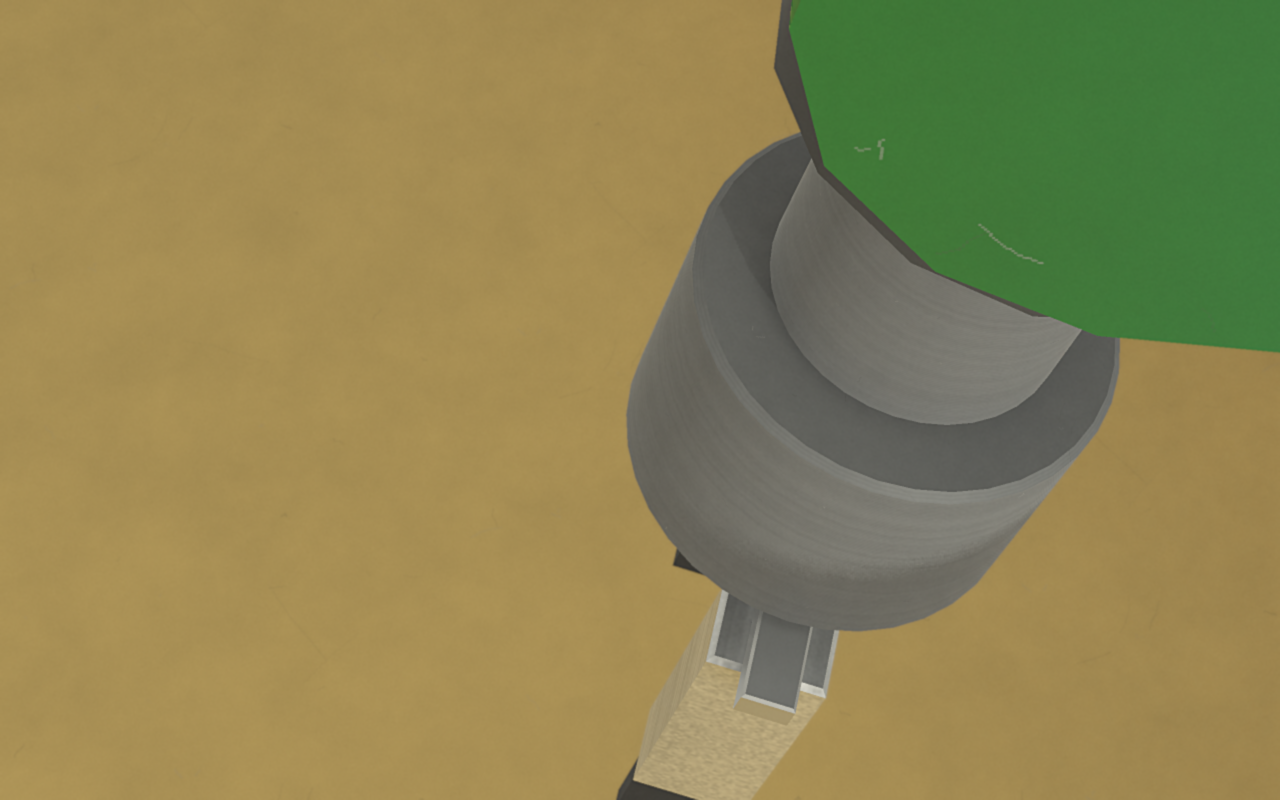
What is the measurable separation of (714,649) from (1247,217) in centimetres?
16.0

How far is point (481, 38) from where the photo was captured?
1793 millimetres

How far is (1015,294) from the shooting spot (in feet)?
0.929

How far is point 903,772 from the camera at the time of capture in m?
1.471

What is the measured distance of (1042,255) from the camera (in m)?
0.276

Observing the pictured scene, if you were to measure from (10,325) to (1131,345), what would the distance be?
0.750 meters

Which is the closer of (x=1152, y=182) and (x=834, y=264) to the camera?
(x=1152, y=182)

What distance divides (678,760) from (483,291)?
48.97 inches

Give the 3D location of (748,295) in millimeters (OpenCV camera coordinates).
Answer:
(16, -16, 374)

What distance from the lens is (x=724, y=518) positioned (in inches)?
15.25

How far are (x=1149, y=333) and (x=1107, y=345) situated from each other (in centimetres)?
10.0

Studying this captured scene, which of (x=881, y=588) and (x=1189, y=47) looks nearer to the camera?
(x=1189, y=47)

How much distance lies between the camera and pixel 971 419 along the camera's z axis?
36.7 cm

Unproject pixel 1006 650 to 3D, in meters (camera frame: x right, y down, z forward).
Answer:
(0.225, 0.154, 1.515)

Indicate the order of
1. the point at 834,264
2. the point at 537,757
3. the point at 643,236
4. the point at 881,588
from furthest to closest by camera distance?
the point at 643,236, the point at 537,757, the point at 881,588, the point at 834,264

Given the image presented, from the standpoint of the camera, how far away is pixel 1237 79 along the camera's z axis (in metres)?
0.249

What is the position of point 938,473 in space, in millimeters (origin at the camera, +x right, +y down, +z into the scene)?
(44, 11, 366)

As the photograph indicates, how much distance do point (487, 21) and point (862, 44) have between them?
1.576m

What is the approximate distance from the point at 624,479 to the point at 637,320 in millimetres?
125

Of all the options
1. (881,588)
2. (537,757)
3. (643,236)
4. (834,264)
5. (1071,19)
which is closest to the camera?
(1071,19)

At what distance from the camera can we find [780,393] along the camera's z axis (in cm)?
36.7

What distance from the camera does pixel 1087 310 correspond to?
284mm

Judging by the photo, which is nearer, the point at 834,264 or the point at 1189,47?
the point at 1189,47
